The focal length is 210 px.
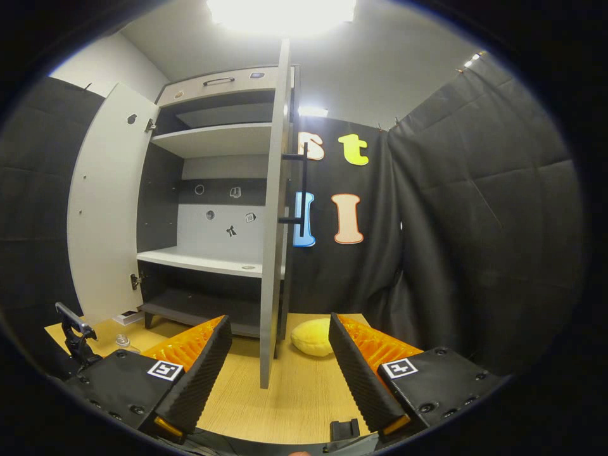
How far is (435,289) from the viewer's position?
75.7 cm

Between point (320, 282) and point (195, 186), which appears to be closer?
point (195, 186)

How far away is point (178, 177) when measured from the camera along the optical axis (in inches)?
30.55

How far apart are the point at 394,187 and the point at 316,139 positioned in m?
0.566

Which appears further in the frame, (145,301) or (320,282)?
(320,282)

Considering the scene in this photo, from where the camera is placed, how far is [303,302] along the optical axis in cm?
102.8

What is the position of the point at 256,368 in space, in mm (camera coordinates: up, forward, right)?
(-484, 466, -128)

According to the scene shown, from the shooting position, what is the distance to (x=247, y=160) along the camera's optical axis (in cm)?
80.5

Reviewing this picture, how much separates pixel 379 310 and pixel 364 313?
0.091 metres

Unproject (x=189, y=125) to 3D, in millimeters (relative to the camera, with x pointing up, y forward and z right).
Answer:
(546, 709, -502)

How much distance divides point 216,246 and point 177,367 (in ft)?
2.709

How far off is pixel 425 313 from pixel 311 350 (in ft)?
1.993

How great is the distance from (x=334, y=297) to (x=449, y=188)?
0.851 m

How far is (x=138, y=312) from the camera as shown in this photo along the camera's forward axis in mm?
572

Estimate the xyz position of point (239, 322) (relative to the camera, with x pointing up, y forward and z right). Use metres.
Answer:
(-0.330, 0.541, -0.192)

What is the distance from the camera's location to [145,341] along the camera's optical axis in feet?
1.454

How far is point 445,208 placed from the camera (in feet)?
2.447

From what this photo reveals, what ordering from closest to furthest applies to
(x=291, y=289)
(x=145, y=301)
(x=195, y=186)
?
(x=145, y=301)
(x=195, y=186)
(x=291, y=289)

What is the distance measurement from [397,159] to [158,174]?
4.210 ft

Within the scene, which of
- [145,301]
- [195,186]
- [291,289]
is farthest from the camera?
[291,289]

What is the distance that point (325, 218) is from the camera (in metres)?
1.055

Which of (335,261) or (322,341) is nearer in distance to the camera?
(322,341)

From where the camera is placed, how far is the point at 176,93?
0.496 metres
